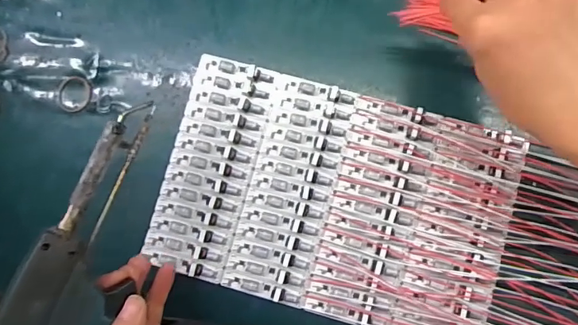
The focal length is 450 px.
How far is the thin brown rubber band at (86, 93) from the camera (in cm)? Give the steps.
Endpoints: (74, 75), (74, 113)
True span: about 3.5 cm
Apparent span = 113 - 75 = 38 px
Depth = focal length * true span / apparent span = 450 * 3.5 / 38 = 41.4 cm
